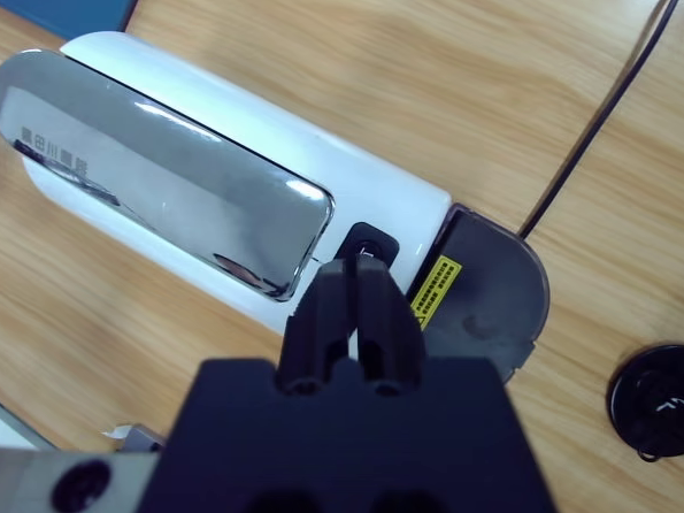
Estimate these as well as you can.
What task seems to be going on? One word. Pressing
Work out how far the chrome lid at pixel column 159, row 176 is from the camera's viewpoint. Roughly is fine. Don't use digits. One hundred forty-three millimetres.
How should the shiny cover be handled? Touch it gently with clean, soft contact so its mirror-like surface doesn't get scratched.
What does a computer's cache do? Stores frequently used data for quick access
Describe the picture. A dark robot gripper reaches over a white appliance with a shiny silver top and a dark rounded end, lying on a light wood-grain surface near a black cable and a round black object.
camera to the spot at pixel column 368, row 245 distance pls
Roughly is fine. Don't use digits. One hundred thirty-one millimetres.
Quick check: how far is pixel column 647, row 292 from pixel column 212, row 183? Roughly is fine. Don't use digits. Three hundred eighty-three millimetres.
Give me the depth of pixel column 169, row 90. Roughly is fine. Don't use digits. One hundred fifty-four millimetres.
